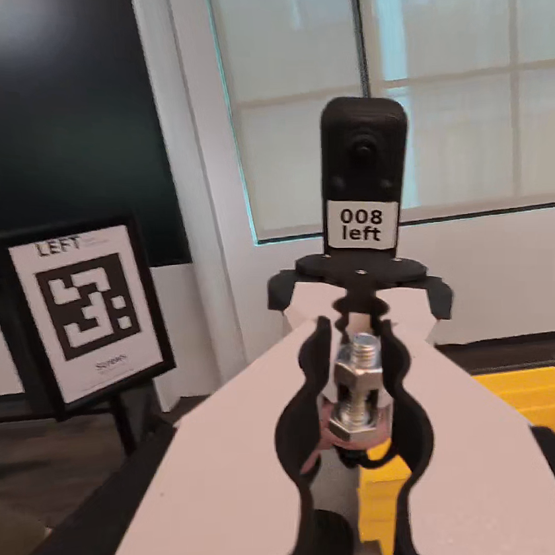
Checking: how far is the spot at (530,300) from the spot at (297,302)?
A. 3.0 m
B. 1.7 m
A
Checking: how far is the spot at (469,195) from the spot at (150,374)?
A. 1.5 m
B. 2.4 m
B
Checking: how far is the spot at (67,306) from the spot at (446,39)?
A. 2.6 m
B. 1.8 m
A
